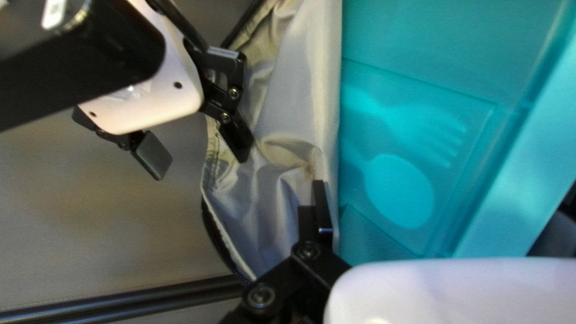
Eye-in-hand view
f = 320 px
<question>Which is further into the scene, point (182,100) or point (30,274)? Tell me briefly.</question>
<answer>Between point (30,274) and point (182,100), the one that lies farther from the camera is point (30,274).</answer>
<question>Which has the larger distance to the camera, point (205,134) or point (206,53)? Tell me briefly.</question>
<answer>Of point (205,134) and point (206,53), the more distant from the viewpoint is point (205,134).</answer>
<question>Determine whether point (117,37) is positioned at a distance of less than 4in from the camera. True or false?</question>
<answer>False.</answer>
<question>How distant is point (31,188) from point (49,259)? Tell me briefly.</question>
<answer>Measured in 3D, the distance from point (49,259) to point (31,188) is 5in.</answer>
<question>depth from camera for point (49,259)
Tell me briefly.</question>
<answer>Looking through the camera, point (49,259) is about 22in away.</answer>
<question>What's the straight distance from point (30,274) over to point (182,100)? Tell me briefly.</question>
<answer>The distance of point (30,274) from point (182,100) is about 21in.</answer>
